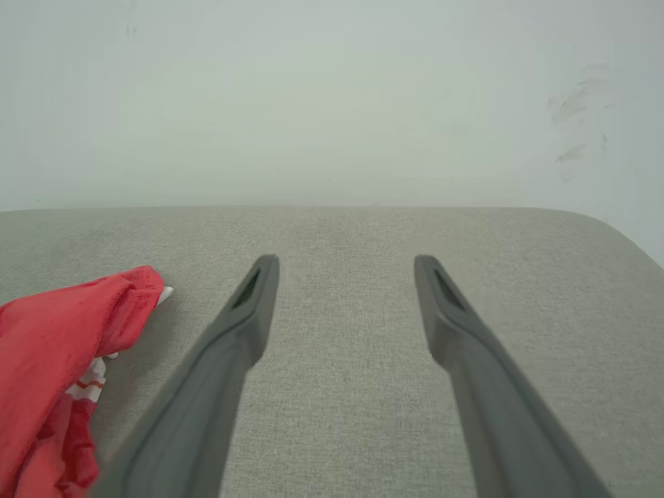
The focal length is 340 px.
| distance from camera to the spot at pixel column 247, row 142 | 25.1 inches |
| the garment @ column 25, row 373 distance to camera | 7.9 inches |
| camera depth of the spot at pixel column 49, row 263 | 15.9 inches |
| camera-to-spot at pixel column 74, row 409 distance | 9.2 inches |
